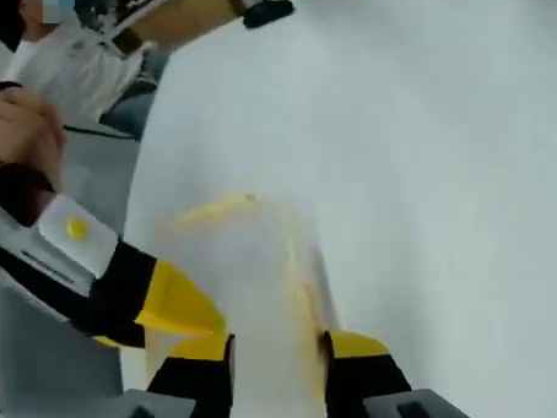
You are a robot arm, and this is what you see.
Camera-to-pixel (178, 30) range?
a: 2579 millimetres
b: 1443 millimetres
c: 807 millimetres
Answer:
b: 1443 millimetres
Which is nearest the camera out of pixel (142, 151) and pixel (338, 93)?
a: pixel (338, 93)
b: pixel (142, 151)
Answer:
a: pixel (338, 93)
distance camera pixel (426, 249)
a: 278 millimetres
b: 176 millimetres
Answer:
b: 176 millimetres
Report the depth value at pixel (441, 222).
a: 45 millimetres
b: 354 millimetres
c: 179 millimetres
d: 90 millimetres
Answer:
c: 179 millimetres
